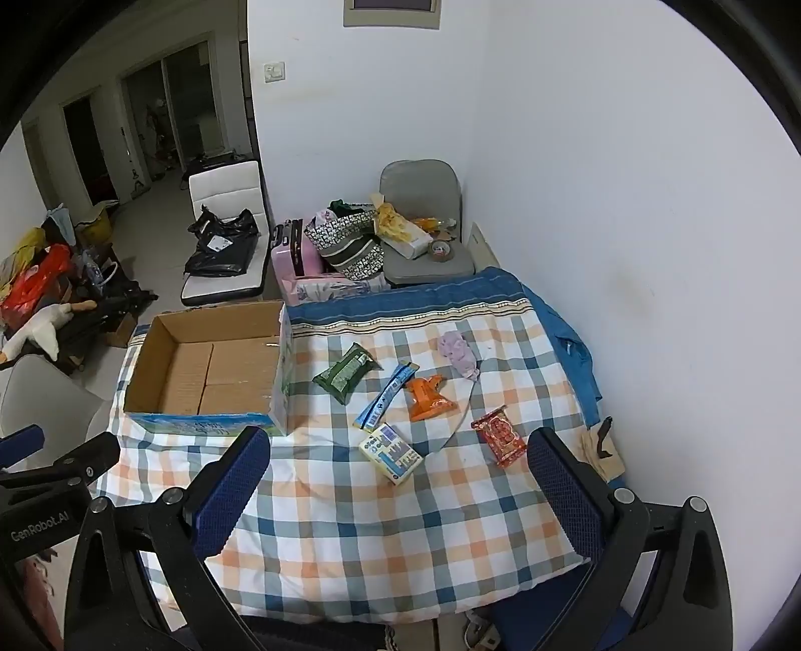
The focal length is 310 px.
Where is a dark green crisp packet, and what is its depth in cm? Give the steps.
Pixel: (346, 374)
Endpoints: (328, 392), (366, 350)
Apparent size = sqrt((366 - 328)**2 + (392 - 350)**2) = 57 px
Physical size ~ 11.2 cm
Depth = focal length * physical size / apparent size = 310 * 11.2 / 57 = 60.9 cm
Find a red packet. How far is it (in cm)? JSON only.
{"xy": [496, 430], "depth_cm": 55.7}
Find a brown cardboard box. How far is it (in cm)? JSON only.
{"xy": [213, 369], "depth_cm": 60.2}
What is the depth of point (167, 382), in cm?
56.6
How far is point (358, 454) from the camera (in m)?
0.52
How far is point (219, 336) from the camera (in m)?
0.64
